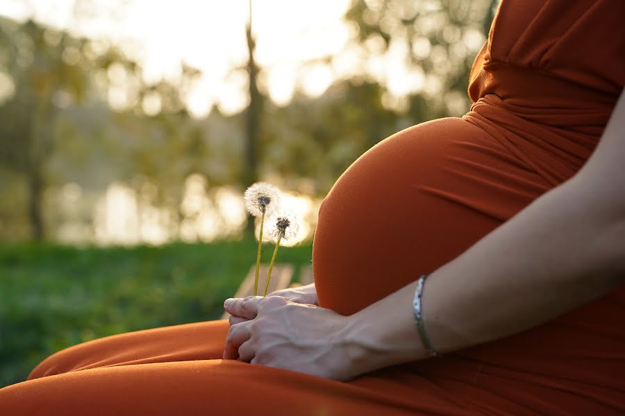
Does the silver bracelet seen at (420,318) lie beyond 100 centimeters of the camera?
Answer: No
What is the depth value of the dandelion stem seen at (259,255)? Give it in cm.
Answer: 88.9 centimeters
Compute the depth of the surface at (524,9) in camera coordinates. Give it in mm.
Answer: 791 millimeters
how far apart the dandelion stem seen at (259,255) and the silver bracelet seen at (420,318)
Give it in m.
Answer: 0.223 meters
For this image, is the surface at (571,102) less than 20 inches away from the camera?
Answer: No
